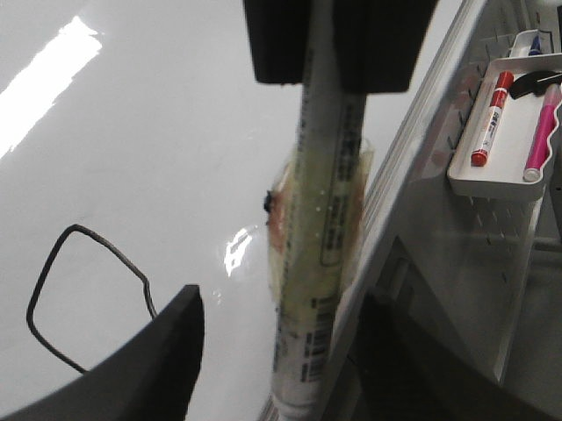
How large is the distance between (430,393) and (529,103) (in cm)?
50.7

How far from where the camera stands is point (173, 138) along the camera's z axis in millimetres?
244

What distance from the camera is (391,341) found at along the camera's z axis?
8.9cm

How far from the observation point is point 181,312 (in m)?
0.092

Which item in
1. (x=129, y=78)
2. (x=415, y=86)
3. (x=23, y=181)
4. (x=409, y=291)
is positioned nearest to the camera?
(x=23, y=181)

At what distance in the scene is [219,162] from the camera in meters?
0.246

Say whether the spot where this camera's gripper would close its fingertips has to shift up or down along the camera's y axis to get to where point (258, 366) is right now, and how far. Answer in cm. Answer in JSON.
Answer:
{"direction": "down", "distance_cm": 5.2}

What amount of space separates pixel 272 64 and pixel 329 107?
14 millimetres

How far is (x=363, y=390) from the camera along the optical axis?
10.7cm

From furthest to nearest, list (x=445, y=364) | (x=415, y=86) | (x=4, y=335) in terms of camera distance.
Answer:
(x=415, y=86)
(x=4, y=335)
(x=445, y=364)

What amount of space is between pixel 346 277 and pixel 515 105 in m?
0.491

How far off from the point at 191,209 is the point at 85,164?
0.192 ft

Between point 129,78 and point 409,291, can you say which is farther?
point 409,291

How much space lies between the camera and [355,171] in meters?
0.083

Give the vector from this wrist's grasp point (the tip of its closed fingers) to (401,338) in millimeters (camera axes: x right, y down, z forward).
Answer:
(24, -4, -29)

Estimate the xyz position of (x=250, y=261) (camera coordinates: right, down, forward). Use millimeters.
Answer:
(-16, 37, 231)

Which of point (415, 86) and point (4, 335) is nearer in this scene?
point (4, 335)

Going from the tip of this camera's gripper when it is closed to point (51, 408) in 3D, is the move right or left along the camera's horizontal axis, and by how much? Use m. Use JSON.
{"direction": "left", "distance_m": 0.031}

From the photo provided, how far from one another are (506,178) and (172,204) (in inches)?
13.65

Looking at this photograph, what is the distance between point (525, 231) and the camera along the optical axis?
670mm

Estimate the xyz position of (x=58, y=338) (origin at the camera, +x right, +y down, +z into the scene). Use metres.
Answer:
(-0.099, 0.065, 0.194)

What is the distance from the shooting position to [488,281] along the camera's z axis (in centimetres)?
54.6

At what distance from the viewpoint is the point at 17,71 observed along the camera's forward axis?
0.783 feet

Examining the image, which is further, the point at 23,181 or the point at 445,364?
the point at 23,181

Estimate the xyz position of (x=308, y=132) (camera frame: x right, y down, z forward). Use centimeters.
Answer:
(0.5, -1.1, 8.1)

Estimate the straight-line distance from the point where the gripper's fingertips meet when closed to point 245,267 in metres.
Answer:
0.115
